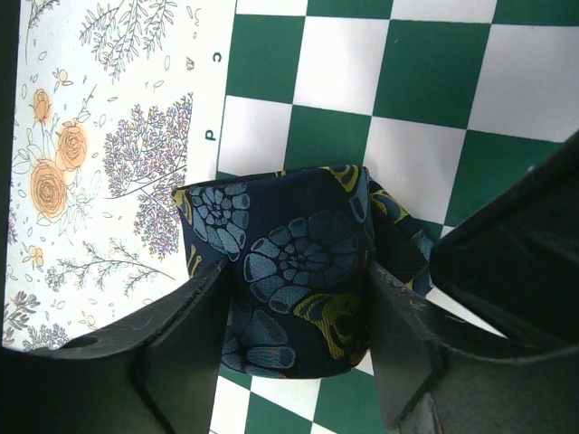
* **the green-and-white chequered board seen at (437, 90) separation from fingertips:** 8.7 cm
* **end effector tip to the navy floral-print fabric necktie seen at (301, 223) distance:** 3.5 cm
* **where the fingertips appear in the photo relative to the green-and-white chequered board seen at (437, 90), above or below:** below
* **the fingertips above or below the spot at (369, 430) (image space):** above
